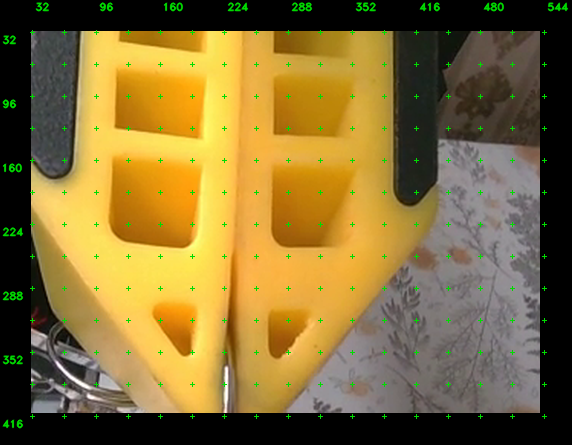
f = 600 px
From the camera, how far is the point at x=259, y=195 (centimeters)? about 7.2 centimetres
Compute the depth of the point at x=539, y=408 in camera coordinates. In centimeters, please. about 46.6 centimetres
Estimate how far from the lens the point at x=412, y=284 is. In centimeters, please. about 53.7 centimetres
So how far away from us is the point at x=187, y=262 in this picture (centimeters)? about 6.8 centimetres
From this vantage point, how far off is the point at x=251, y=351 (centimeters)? about 6.8 centimetres
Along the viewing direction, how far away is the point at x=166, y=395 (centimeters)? about 6.7 centimetres
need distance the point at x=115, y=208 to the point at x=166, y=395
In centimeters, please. about 2.4 centimetres
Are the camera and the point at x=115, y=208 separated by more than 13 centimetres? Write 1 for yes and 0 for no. 0
